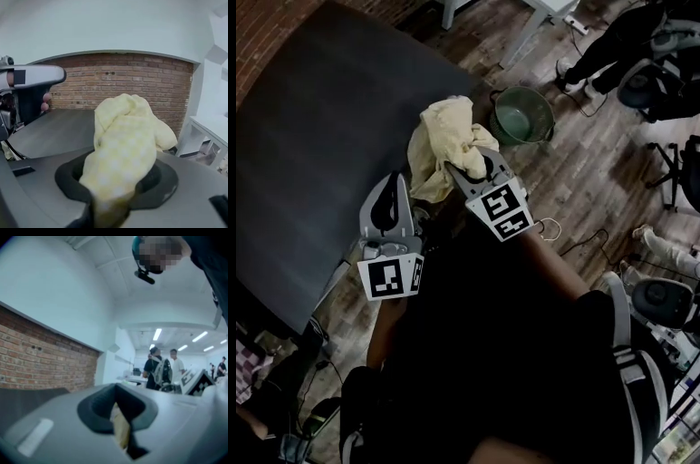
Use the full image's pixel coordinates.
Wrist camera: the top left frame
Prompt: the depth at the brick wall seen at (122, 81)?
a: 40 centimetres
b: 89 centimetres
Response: b: 89 centimetres

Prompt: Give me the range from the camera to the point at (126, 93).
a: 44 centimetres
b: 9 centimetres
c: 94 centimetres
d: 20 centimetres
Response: c: 94 centimetres

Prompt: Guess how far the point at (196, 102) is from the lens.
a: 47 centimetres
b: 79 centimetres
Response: b: 79 centimetres

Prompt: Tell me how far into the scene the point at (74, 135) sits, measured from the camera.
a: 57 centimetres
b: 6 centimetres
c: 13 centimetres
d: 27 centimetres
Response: a: 57 centimetres

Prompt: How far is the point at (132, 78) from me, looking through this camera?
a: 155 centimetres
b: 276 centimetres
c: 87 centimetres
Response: c: 87 centimetres

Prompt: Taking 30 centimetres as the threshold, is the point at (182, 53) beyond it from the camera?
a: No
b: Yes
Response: b: Yes

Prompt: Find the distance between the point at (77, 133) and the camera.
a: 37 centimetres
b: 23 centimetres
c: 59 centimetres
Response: c: 59 centimetres

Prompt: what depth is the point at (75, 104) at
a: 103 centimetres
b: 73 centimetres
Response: a: 103 centimetres

